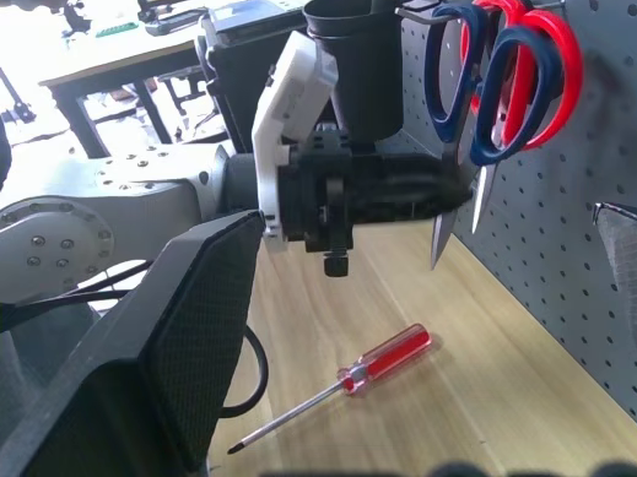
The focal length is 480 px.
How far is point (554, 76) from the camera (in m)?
0.227
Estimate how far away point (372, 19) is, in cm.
38.1
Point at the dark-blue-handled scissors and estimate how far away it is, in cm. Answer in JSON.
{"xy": [448, 122], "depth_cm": 29.1}
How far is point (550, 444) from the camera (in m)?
0.330
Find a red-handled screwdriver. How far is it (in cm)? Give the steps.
Location: (413, 341)
Opposite edges: (235, 452), (426, 331)
Span in the image = √((426 − 235)² + (452 − 331)²) = 226 px
True span ≈ 17.7 cm
Distance from the camera = focal length × true span / span in the image = 480 × 17.7 / 226 = 37.6 cm
